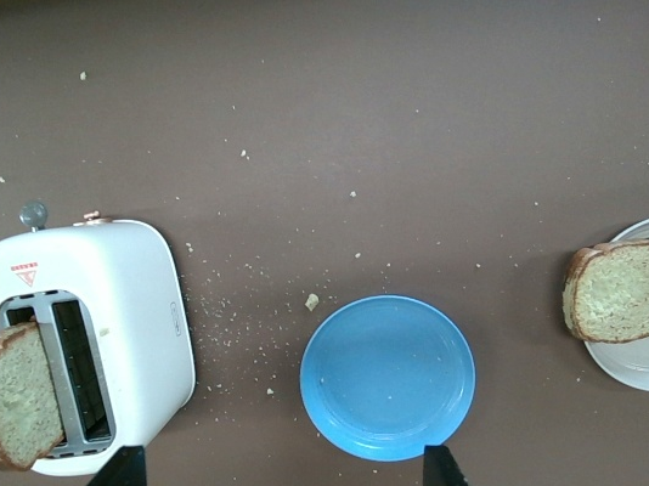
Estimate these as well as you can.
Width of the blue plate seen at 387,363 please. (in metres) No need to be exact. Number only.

0.20

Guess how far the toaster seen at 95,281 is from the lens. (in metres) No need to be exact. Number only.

0.39

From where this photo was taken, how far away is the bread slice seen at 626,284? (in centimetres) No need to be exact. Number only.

49

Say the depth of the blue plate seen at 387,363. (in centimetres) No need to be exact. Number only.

55

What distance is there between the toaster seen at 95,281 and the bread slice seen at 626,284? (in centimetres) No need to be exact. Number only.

52

